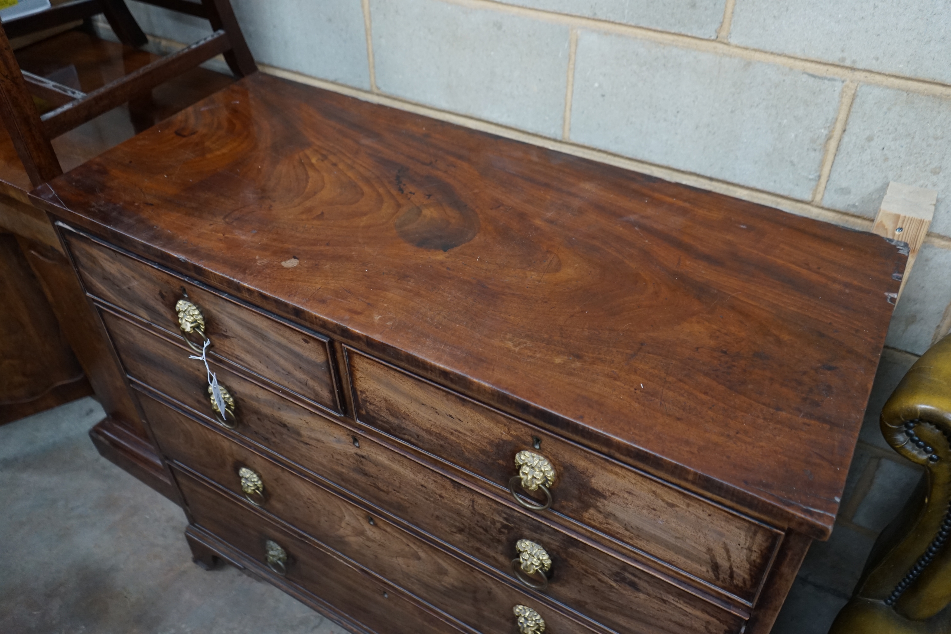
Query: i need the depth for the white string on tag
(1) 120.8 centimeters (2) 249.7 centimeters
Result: (1) 120.8 centimeters
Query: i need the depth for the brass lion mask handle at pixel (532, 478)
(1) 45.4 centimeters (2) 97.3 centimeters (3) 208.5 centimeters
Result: (2) 97.3 centimeters
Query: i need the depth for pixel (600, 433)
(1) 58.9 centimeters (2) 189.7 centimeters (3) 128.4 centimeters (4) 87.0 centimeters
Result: (4) 87.0 centimeters
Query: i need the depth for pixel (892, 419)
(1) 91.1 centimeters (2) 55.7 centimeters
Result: (1) 91.1 centimeters
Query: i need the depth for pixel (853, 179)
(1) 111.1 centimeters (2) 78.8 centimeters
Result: (1) 111.1 centimeters
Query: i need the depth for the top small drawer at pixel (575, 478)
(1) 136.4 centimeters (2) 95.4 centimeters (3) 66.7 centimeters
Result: (2) 95.4 centimeters
